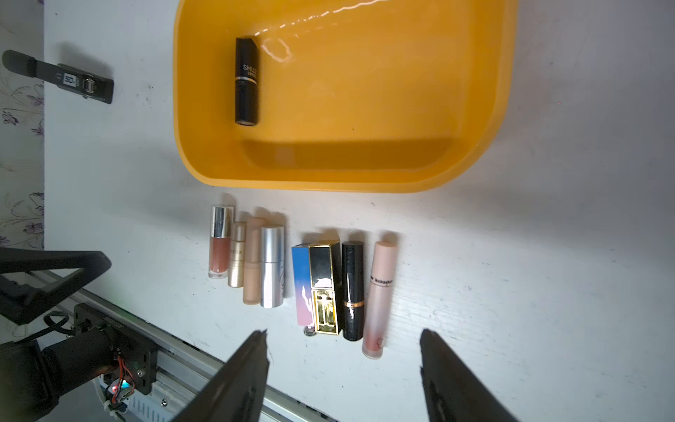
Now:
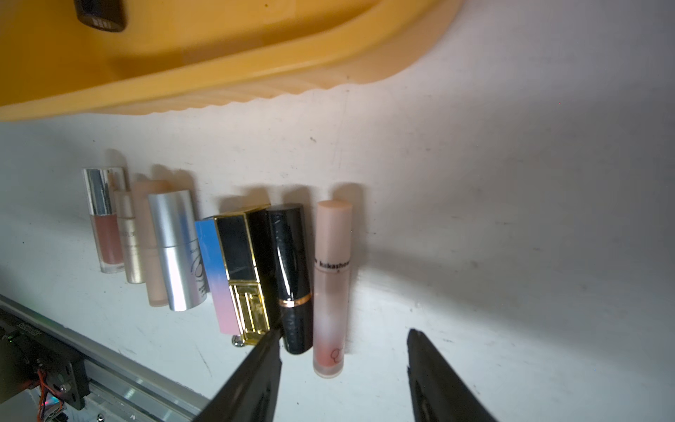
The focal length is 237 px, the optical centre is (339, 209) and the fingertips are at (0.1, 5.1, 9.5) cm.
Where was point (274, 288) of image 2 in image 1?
[341, 294]
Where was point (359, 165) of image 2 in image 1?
[401, 222]
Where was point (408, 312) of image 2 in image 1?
[428, 317]
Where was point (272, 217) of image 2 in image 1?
[347, 249]
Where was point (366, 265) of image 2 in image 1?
[401, 284]
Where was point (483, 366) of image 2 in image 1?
[476, 356]
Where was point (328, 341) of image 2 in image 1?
[375, 333]
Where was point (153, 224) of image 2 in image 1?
[260, 247]
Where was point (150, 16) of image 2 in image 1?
[275, 121]
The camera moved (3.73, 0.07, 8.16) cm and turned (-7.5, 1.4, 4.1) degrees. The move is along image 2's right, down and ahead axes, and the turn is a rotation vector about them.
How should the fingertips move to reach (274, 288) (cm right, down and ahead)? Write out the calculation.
In image 1: (341, 294)
Lens distortion: small
Corrected for the turn = (341, 294) rotated by (7.5, -1.4, -4.1) degrees = (340, 260)
Parallax in x = 340 - 274 = 66 px
Pixels from centre = 340 - 339 = 1 px
Depth = (focal length × move right - pixels from centre × move ahead) / parallax = (237 × 3.73 - 1 × 8.16) / 66 = (884.01 - 8.16) / 66 = 875.85 / 66 = 13.3 cm
Right of the camera ≈ -3.7 cm
Down from the camera ≈ 4.1 cm
From the fingertips = (right, down, depth) - fingertips = (-3.7, 4.1, 13.3) - (0.1, 5.1, 9.5) = (-3.8, -1.0, 3.8) cm
Is that point where the fingertips would close? no
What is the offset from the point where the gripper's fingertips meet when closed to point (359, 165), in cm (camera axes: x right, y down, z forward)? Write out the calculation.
In image 1: (401, 222)
Lens distortion: small
Corrected for the turn = (401, 222) rotated by (7.5, -1.4, -4.1) degrees = (395, 187)
Parallax in x = 395 - 359 = 36 px
Pixels from centre = 395 - 339 = 56 px
Depth = (focal length × move right - pixels from centre × move ahead) / parallax = (237 × 3.73 - 56 × 8.16) / 36 = (884.01 - 456.96) / 36 = 427.05 / 36 = 11.9 cm
Right of the camera ≈ 1.0 cm
Down from the camera ≈ -2.0 cm
From the fingertips = (right, down, depth) - fingertips = (1.0, -2.0, 11.9) - (0.1, 5.1, 9.5) = (0.9, -7.1, 2.4) cm
Is that point where the fingertips would close? no
